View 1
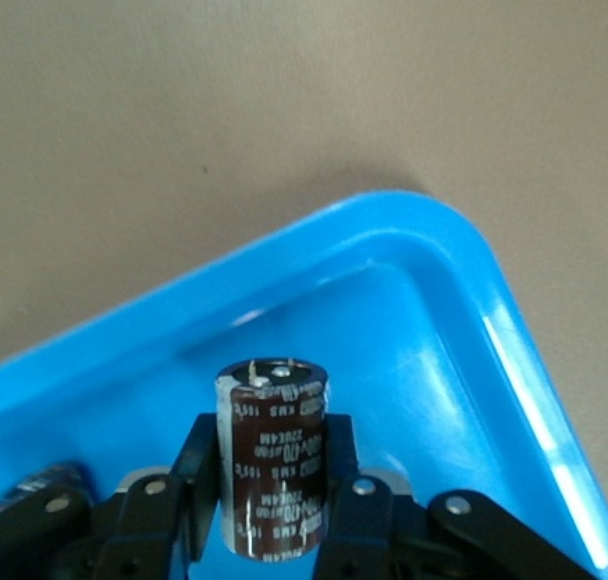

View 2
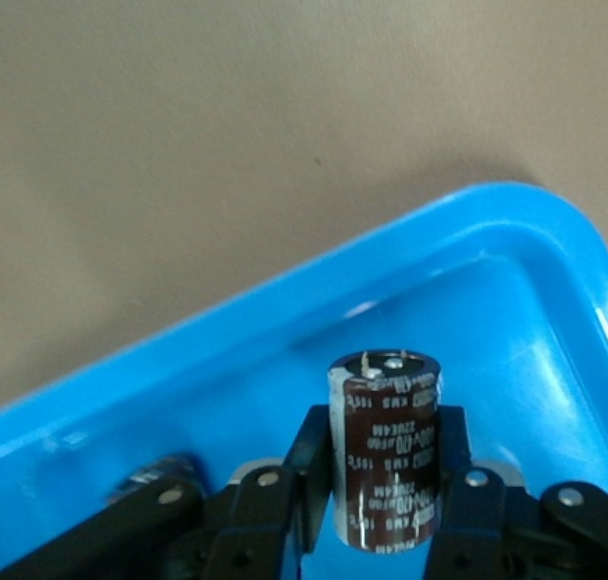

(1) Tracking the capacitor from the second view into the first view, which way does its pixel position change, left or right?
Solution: Left
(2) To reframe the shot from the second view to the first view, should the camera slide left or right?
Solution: Right
